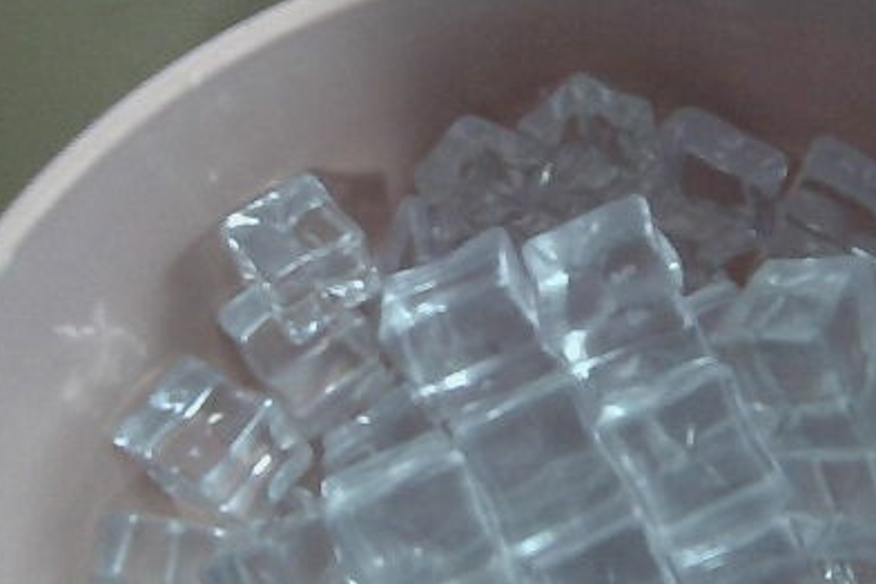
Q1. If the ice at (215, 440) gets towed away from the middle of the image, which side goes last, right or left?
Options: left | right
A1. right

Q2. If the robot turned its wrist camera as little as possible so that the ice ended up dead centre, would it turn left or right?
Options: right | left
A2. left

